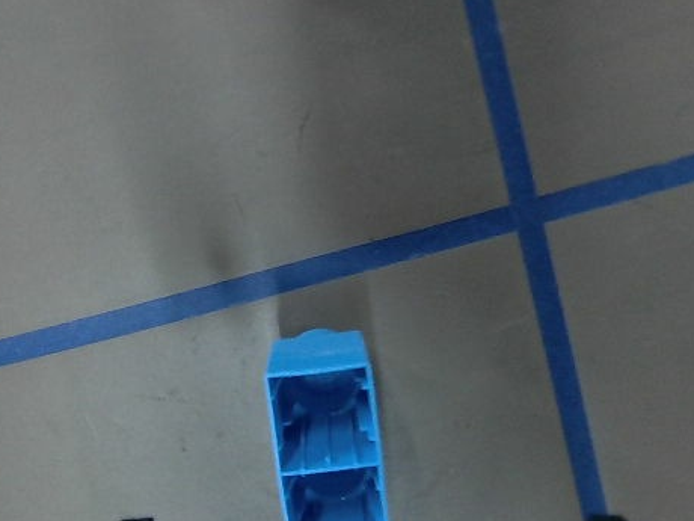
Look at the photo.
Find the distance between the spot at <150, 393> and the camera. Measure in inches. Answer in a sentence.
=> From where the picture was taken, the spot at <150, 393> is about 9.6 in away.
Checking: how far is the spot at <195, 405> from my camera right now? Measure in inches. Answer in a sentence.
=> The spot at <195, 405> lies at roughly 9.7 in from the camera.
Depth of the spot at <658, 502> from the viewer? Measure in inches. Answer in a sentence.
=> From where the picture was taken, the spot at <658, 502> is about 10.3 in away.
